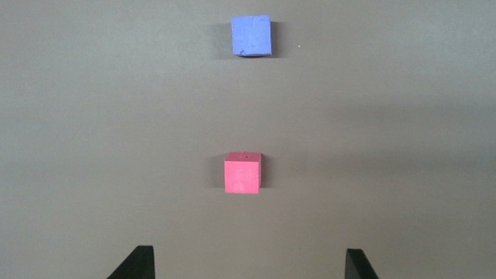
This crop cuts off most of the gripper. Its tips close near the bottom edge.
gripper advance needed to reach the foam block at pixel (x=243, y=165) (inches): 16
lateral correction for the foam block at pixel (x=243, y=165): left
